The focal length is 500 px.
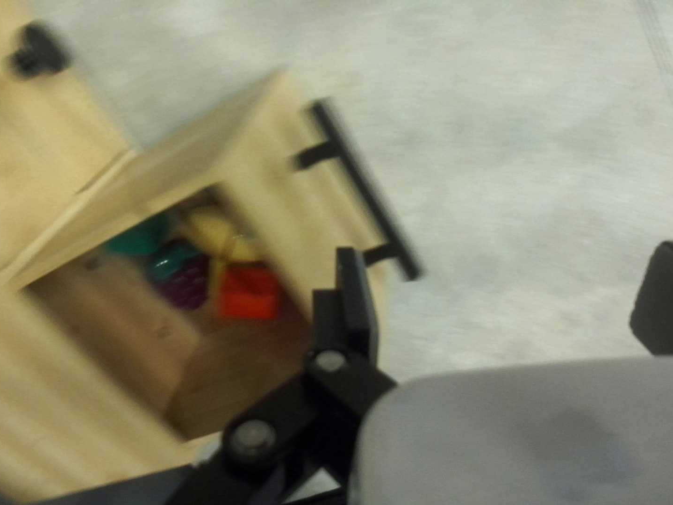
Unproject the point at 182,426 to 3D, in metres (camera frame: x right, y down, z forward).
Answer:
(-0.104, 0.118, 0.337)

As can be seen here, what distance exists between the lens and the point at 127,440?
12.85 inches

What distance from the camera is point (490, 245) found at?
15.44 inches

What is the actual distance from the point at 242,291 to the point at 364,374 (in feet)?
0.90

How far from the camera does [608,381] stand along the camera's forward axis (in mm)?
80

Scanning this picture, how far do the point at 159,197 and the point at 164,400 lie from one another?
0.678ft

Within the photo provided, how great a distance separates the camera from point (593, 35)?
298mm

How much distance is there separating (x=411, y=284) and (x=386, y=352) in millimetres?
86

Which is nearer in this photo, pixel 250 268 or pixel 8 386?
pixel 8 386

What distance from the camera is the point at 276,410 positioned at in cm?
10.1

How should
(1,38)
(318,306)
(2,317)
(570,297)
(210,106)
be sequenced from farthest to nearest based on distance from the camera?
(570,297)
(210,106)
(1,38)
(2,317)
(318,306)

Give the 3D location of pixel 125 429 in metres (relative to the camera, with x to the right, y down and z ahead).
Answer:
(-0.136, 0.114, 0.319)

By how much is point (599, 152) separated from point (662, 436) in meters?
0.31

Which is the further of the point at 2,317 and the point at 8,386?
the point at 8,386

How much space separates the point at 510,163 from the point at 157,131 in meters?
0.26

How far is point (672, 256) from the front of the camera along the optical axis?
14.0 centimetres

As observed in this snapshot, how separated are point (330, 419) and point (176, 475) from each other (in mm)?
700

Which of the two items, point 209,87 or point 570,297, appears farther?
point 570,297

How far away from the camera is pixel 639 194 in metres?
0.35

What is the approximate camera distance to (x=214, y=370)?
370 mm

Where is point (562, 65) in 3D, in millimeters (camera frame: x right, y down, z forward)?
(136, -113, 310)

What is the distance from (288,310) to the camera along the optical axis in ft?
1.24

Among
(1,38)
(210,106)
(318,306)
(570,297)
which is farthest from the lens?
(570,297)
